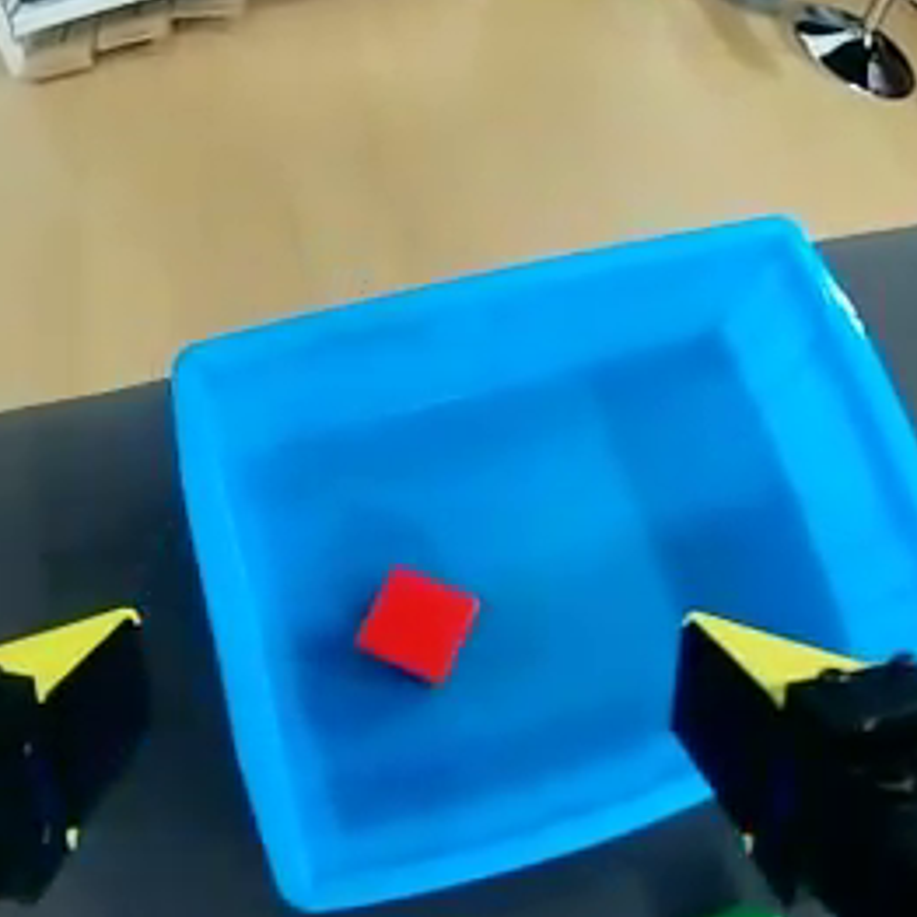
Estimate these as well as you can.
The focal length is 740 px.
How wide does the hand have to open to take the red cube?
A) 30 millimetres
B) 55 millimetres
A
